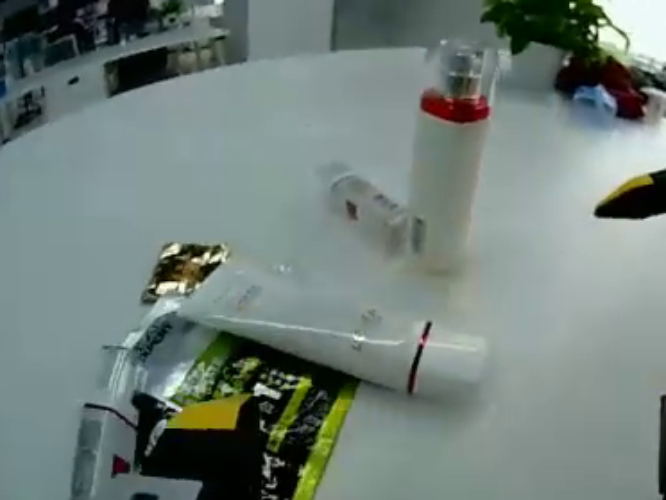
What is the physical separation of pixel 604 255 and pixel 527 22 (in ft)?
2.426

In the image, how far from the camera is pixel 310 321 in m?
0.212

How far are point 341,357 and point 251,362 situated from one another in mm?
58

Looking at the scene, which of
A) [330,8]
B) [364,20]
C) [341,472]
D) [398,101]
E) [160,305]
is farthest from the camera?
[364,20]

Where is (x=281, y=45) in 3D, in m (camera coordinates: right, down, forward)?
(-0.464, -1.456, 2.493)

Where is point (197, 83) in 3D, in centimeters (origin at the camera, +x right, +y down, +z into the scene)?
(-34.6, -37.6, 80.2)

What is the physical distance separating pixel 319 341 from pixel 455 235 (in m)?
0.125

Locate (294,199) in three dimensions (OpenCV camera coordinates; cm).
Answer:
(-3.8, -4.8, 36.6)

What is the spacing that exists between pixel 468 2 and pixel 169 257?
2682 millimetres

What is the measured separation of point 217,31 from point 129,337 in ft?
8.317

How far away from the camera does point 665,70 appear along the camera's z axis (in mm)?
967

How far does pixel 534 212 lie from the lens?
0.341 meters

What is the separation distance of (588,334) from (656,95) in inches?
40.25

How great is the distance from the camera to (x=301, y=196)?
1.217ft

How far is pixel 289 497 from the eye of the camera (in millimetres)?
155

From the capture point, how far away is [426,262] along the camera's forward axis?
27.7cm

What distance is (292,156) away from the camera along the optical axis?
444 millimetres

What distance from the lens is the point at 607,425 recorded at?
0.159 m

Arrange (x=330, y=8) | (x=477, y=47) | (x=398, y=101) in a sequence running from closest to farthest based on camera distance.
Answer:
(x=477, y=47) → (x=398, y=101) → (x=330, y=8)

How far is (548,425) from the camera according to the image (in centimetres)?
17.0

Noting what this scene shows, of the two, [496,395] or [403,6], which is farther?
[403,6]

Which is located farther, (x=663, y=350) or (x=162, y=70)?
(x=162, y=70)

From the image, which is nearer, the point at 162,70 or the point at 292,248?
the point at 292,248
